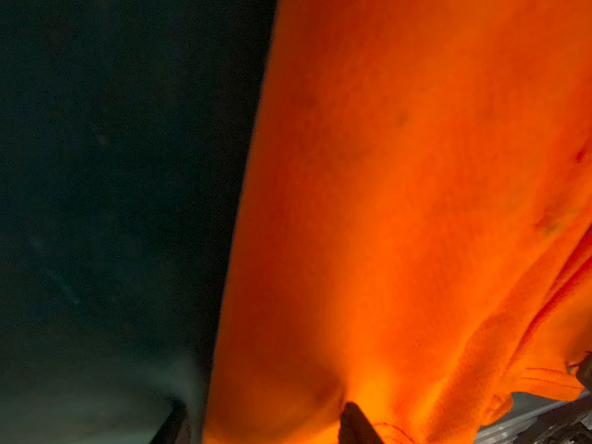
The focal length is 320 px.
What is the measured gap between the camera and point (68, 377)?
0.07 metres

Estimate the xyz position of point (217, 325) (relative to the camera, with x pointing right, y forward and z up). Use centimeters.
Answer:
(-2.1, 7.9, -2.5)

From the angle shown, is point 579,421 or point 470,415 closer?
point 470,415

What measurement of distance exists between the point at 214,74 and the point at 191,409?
9.2 centimetres

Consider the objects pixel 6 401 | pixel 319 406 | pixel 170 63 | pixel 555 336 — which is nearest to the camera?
pixel 170 63

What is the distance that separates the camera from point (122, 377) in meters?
0.08

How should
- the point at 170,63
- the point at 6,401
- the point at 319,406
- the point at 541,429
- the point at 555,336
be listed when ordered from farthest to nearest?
the point at 541,429
the point at 555,336
the point at 319,406
the point at 6,401
the point at 170,63

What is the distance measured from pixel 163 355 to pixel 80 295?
0.091 ft

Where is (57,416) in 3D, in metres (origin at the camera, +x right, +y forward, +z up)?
(-0.061, 0.074, -0.046)

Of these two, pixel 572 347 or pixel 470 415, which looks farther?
pixel 572 347

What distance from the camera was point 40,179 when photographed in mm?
45

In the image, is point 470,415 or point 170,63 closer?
point 170,63

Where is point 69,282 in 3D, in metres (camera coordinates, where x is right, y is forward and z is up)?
(-0.044, 0.057, -0.011)

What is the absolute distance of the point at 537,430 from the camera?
0.34m

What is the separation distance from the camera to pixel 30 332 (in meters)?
0.06

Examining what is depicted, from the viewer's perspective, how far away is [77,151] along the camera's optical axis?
0.150 feet

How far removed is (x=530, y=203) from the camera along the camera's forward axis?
0.08 metres

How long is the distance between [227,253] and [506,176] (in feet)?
0.20

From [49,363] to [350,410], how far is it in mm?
75

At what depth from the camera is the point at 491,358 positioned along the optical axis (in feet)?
0.42

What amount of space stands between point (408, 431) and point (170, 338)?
0.10 m

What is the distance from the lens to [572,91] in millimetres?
69
